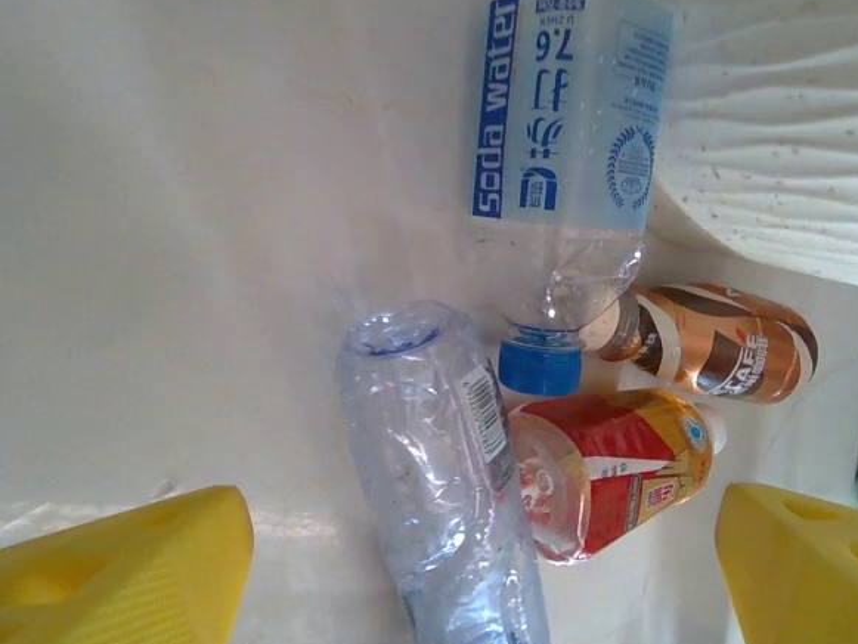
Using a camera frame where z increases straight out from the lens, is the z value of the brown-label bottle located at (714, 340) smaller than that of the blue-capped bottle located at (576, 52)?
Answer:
No.
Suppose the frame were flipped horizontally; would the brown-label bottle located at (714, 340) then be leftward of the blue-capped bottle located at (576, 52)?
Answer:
Yes.
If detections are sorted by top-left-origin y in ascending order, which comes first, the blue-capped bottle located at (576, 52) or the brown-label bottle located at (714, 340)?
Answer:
The blue-capped bottle.
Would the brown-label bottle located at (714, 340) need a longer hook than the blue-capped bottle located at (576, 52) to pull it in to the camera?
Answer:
Yes.
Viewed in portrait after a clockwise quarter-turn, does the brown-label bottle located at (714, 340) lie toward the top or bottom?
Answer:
Bottom.
